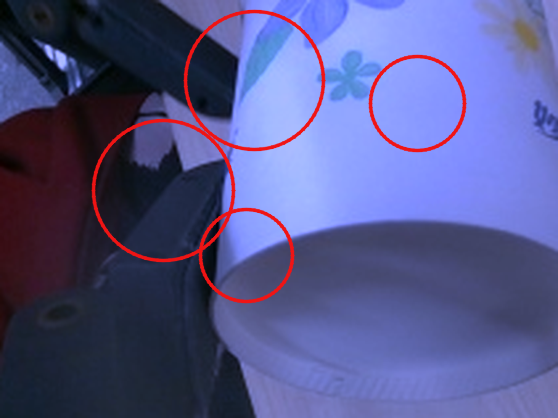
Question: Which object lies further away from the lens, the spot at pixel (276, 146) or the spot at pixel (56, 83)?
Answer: spot at pixel (56, 83)

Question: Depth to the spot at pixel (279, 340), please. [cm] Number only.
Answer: 8.1

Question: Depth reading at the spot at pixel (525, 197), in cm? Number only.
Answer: 6.2

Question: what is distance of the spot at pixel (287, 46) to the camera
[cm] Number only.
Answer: 7.4

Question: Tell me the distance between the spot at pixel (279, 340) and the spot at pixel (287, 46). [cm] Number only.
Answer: 4.0

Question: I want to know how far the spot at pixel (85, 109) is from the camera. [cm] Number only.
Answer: 39.3

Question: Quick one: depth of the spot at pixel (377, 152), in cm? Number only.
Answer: 6.1

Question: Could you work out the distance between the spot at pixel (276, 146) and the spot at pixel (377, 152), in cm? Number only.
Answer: 1.3

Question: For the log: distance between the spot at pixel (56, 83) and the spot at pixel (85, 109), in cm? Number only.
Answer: 90.6

